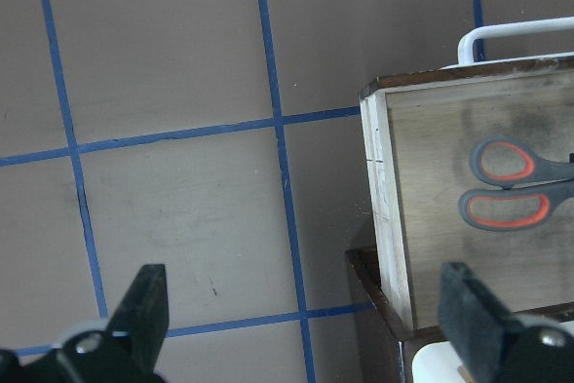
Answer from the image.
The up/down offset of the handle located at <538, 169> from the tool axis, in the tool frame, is 2.4 cm down.
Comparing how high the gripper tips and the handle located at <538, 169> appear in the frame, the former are lower.
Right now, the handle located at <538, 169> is 34.6 cm from the gripper tips.
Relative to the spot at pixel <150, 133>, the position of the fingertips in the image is lower.
